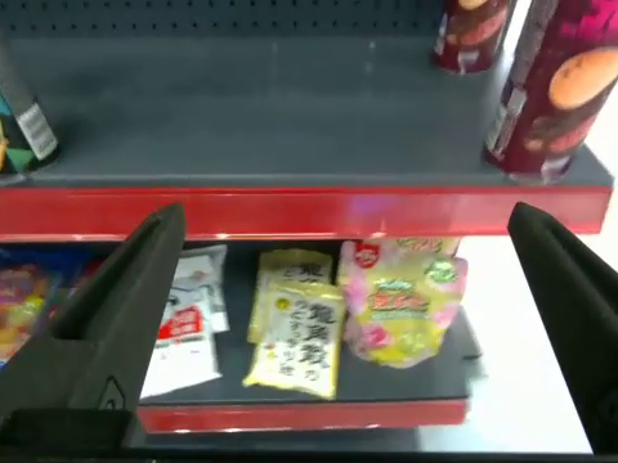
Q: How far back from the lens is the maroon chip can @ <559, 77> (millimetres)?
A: 261mm
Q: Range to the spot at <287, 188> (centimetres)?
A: 31.1cm
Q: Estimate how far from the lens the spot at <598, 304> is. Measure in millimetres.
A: 85mm
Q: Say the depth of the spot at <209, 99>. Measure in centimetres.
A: 41.1cm
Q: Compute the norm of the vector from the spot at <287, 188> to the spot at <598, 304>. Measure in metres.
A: 0.242m
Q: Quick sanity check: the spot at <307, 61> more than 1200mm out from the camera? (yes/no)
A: no
